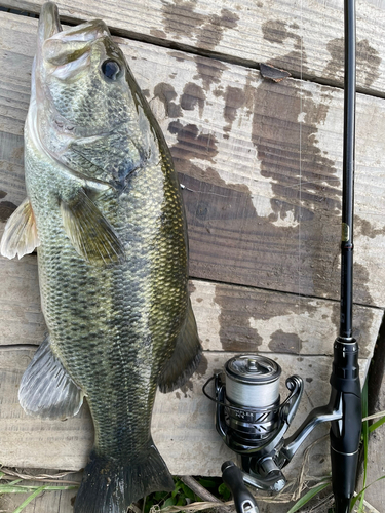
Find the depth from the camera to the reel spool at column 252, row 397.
About 45.2cm
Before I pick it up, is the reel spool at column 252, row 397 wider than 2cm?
Yes
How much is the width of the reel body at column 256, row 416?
About 6.5cm
